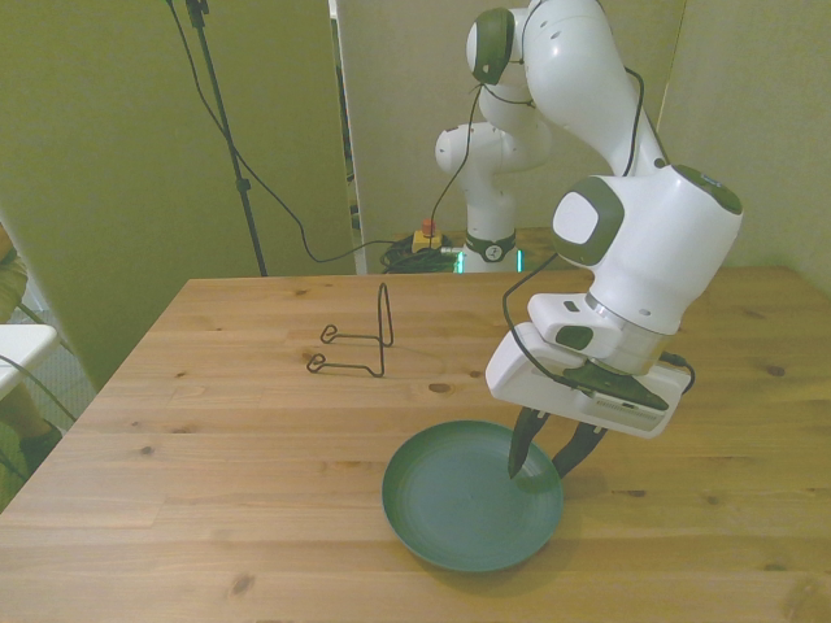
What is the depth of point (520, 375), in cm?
48.6
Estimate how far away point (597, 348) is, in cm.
45.4
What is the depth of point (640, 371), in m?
0.463
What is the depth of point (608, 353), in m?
0.453
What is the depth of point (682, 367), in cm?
50.7
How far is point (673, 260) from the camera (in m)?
0.416
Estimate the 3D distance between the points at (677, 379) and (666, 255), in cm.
15.0
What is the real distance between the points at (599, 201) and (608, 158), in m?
0.198
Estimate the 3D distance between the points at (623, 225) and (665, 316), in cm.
8.8
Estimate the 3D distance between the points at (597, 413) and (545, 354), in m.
0.094
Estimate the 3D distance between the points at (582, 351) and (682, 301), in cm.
9.2
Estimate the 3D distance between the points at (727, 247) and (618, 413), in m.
0.189
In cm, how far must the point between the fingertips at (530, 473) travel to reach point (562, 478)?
3.5
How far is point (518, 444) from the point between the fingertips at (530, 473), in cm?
5.6
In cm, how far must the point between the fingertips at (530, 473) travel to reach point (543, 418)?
8.5
